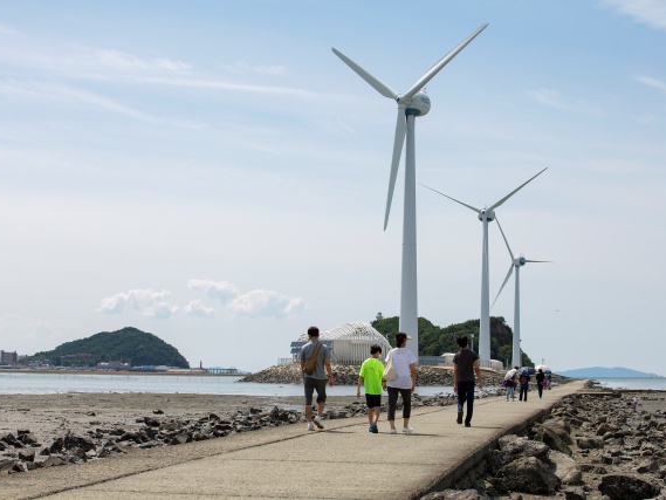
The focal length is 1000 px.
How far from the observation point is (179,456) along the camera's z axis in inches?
537

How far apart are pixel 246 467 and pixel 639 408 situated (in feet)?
127

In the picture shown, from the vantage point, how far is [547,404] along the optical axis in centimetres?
3254

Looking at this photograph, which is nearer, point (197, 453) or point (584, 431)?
point (197, 453)

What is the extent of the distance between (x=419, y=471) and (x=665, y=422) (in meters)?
24.0

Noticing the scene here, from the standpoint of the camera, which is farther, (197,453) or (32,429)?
(32,429)

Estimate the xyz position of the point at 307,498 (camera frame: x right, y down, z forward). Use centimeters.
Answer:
(-24, 235, 944)

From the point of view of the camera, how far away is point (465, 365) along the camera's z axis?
19033 millimetres

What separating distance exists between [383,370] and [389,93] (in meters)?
52.1

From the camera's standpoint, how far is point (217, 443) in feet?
52.8

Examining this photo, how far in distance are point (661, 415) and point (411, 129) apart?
35.1 metres

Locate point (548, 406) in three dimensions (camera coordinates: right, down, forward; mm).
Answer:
(6640, 4836, 30608)

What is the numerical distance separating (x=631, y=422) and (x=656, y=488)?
68.7ft

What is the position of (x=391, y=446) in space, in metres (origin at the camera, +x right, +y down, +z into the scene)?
(0.87, 2.91, 14.70)

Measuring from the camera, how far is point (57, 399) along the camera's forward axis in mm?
44060

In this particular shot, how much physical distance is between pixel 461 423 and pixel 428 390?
197 feet

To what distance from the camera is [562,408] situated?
111ft

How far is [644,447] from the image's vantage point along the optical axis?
20.5 m

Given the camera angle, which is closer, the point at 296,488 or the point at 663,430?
the point at 296,488

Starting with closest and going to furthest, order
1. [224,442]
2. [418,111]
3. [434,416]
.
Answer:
[224,442]
[434,416]
[418,111]

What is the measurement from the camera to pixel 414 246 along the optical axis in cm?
6737

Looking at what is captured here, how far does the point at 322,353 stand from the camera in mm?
17863

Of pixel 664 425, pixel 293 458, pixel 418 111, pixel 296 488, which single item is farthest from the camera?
pixel 418 111
